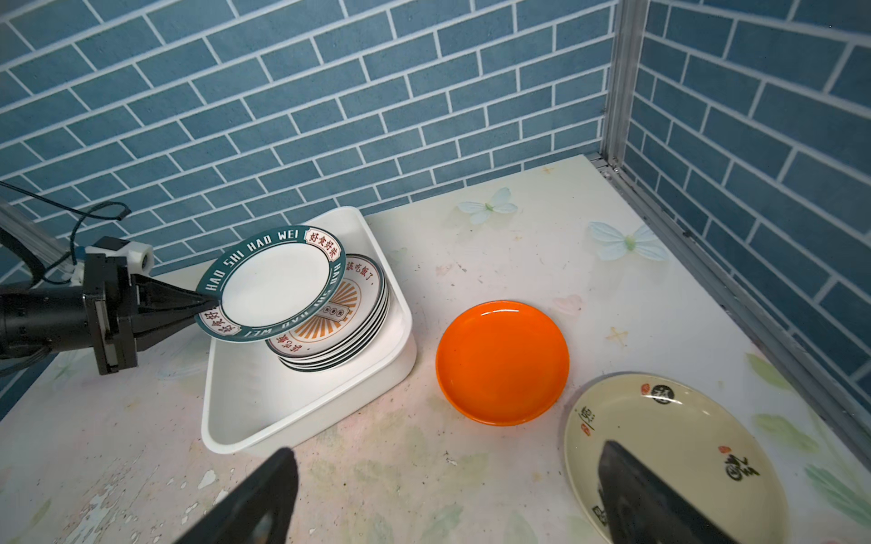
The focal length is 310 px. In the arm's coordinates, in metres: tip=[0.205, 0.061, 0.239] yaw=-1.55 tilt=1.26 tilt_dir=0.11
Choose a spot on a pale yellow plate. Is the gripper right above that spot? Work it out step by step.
Pale yellow plate: at (670, 443)
Going straight down, the gripper lands: below the image
Offset right in the image ≈ 0.152 m
Offset up in the image ≈ 0.068 m
Image right, in the arm's axes = (cos(yaw), sin(yaw)) = (cos(-1.55), sin(-1.55)) = (0.021, -1.000)
Image up, in the arm's axes = (-sin(yaw), cos(yaw)) = (1.000, 0.021)
Move = offset right · image right + offset up · image up = 0.152 · (0.021, -1.000) + 0.068 · (1.000, 0.021) = (0.071, -0.151) m
Goal = tip + move = (0.205, 0.061) + (0.071, -0.151) = (0.276, -0.090) m
Distance to move = √(0.071² + (-0.151)²) = 0.167 m
Lined up (within 0.02 m)? 0.167 ≥ 0.02, so no
